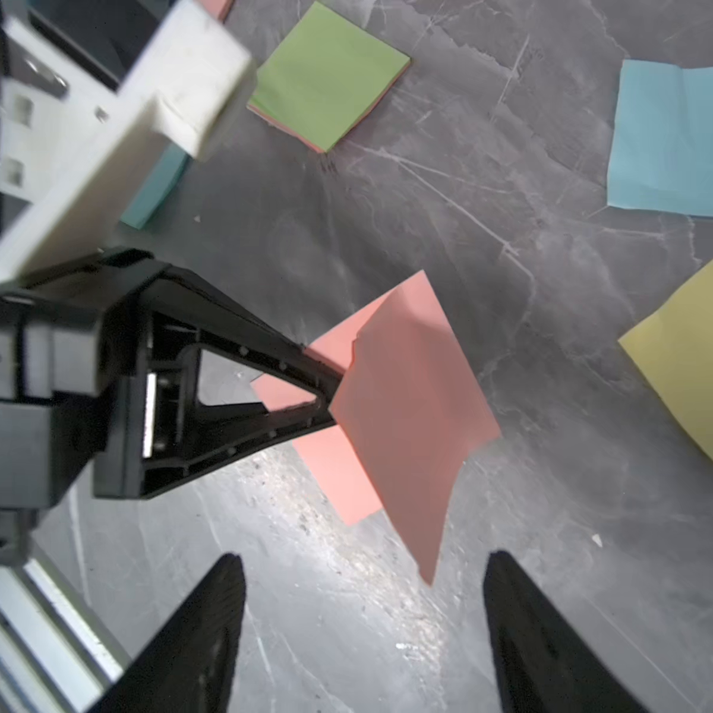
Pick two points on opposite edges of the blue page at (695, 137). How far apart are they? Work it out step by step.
True size ≈ 7.4 cm
Endpoints: (690, 215), (701, 68)
Size in pixels = √((701 − 690)² + (215 − 68)²) = 147 px
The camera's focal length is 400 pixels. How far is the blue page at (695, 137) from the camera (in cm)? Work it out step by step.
Depth = focal length × true size / size in pixels = 400 × 7.4 / 147 = 20.1 cm
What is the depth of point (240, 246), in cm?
25.2
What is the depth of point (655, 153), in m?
0.208
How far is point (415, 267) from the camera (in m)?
0.229
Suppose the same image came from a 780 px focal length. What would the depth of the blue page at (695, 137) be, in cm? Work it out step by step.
Depth = focal length × true size / size in pixels = 780 × 7.4 / 147 = 39.3 cm
